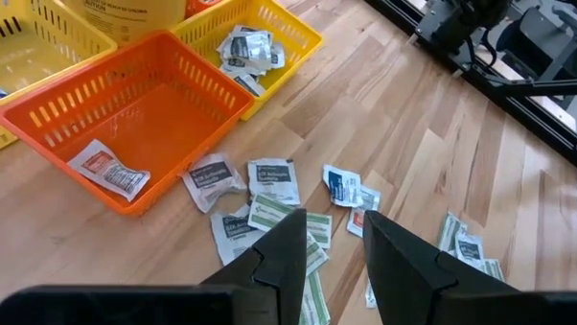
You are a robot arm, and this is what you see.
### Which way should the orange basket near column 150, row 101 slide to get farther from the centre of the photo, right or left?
Left.

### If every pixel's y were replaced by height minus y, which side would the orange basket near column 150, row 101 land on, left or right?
Left.

